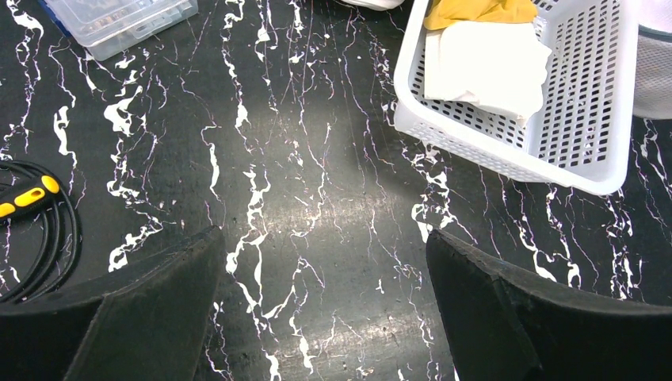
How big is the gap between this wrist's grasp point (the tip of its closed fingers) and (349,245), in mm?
233

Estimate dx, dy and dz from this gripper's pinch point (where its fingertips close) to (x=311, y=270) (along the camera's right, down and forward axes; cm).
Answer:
(-1.7, 6.3, 21.3)

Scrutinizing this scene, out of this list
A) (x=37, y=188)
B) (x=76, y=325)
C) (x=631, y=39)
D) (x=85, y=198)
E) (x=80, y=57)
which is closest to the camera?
(x=76, y=325)

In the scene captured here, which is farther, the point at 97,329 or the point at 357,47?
the point at 357,47

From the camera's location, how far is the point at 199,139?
1.209 ft

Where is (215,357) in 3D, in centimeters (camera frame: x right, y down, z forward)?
(-10.9, 15.6, 32.4)

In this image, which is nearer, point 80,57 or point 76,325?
point 76,325

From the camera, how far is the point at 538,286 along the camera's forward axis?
0.083 meters

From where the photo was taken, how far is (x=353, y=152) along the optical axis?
404mm

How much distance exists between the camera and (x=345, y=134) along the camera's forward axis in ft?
1.334

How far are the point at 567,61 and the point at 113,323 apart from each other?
57.1cm

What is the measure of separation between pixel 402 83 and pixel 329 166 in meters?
0.125

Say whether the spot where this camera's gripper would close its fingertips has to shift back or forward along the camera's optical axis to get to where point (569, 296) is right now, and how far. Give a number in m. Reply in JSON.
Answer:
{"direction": "back", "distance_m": 0.073}

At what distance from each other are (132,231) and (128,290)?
29.3 cm

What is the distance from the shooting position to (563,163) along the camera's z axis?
0.404m

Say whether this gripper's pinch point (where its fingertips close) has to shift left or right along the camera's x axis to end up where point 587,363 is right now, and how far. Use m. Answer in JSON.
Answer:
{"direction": "right", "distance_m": 0.047}

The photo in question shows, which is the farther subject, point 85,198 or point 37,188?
point 85,198

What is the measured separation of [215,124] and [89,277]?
0.633ft

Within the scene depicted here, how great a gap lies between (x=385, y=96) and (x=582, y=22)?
29.6 centimetres

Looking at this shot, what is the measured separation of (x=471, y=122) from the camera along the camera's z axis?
0.441 metres

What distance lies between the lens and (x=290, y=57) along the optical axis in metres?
0.415

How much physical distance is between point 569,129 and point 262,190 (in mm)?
379

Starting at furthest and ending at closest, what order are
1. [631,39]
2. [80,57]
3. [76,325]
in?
[631,39], [80,57], [76,325]

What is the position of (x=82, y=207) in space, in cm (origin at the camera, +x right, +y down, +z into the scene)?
(-24.0, 1.3, 32.9)

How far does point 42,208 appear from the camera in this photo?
0.317m

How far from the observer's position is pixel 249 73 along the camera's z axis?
398 mm

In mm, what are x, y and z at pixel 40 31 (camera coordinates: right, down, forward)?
(-306, -171, 358)
